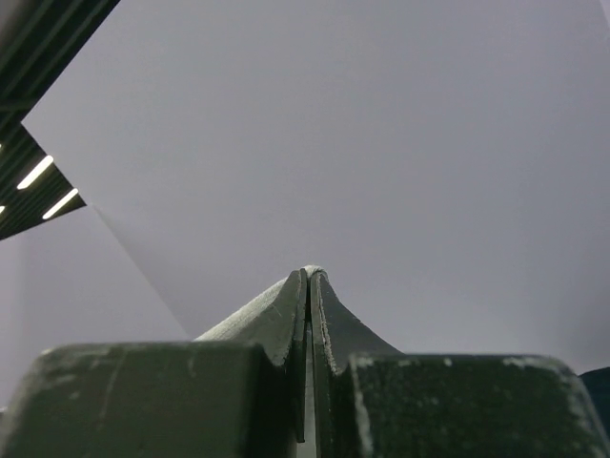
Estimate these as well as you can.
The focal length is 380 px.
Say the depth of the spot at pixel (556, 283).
roughly 75.5 centimetres

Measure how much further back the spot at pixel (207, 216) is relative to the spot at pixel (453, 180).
roughly 19.1 centimetres

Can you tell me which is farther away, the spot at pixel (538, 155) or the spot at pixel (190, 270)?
the spot at pixel (190, 270)

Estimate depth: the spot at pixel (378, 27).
roughly 67.9 centimetres

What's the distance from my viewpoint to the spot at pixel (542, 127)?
roughly 66.2 centimetres

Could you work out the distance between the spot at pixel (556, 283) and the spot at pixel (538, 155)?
roughly 27.0 centimetres

